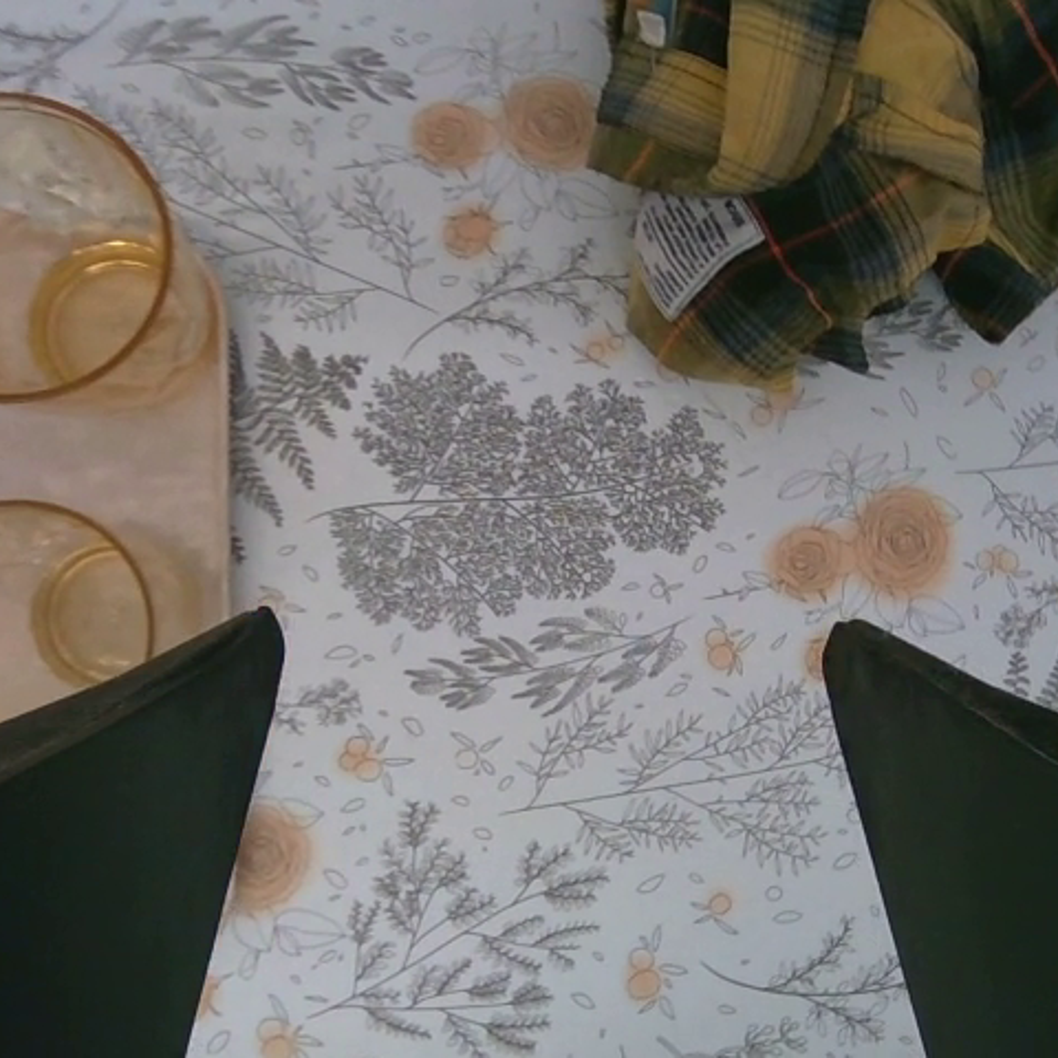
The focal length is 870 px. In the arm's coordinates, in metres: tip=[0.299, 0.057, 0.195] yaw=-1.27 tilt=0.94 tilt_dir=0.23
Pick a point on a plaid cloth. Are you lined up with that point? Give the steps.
Plaid cloth: pixel (911, 155)
Spot straight below the gripper: (508, 605)
Offset right in the picture ~ 0.129 m
Offset up in the picture ~ 0.152 m
Picture right, in the arm's axes = (cos(yaw), sin(yaw)) = (cos(-1.27), sin(-1.27)) = (0.296, -0.955)
Picture up, in the arm's axes = (-sin(yaw), cos(yaw)) = (0.955, 0.296)
Move = offset right * picture right + offset up * picture up = 0.129 * (0.296, -0.955) + 0.152 * (0.955, 0.296) = (0.183, -0.078) m
New position = tip + move = (0.299, 0.057) + (0.183, -0.078) = (0.482, -0.021) m
Length of the move = sqrt(0.183**2 + (-0.078)**2) = 0.199 m
Lined up (within 0.02 m)? 0.199 >= 0.02, so no
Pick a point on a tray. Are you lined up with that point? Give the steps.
Tray: pixel (175, 463)
Spot straight below the gripper: (508, 605)
Offset right in the picture ~ -0.123 m
Offset up in the picture ~ 0.051 m
Picture right, in the arm's axes = (cos(yaw), sin(yaw)) = (cos(-1.27), sin(-1.27)) = (0.296, -0.955)
Picture up, in the arm's axes = (-sin(yaw), cos(yaw)) = (0.955, 0.296)
Move = offset right * picture right + offset up * picture up = -0.123 * (0.296, -0.955) + 0.051 * (0.955, 0.296) = (0.012, 0.133) m
New position = tip + move = (0.299, 0.057) + (0.012, 0.133) = (0.311, 0.190) m
Length of the move = sqrt(0.012**2 + 0.133**2) = 0.134 m
Lined up (within 0.02 m)? 0.134 >= 0.02, so no
